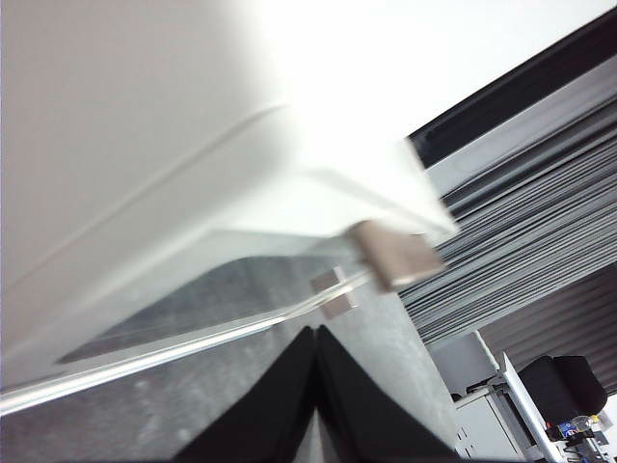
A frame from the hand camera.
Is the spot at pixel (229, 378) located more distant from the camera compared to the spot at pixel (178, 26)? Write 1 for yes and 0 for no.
1
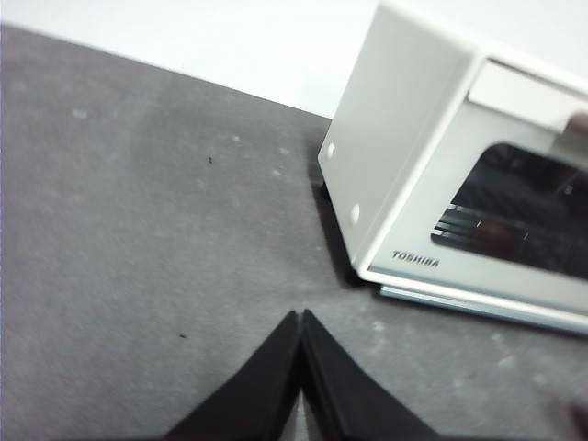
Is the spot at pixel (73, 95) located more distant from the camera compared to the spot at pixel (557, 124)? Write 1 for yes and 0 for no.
1
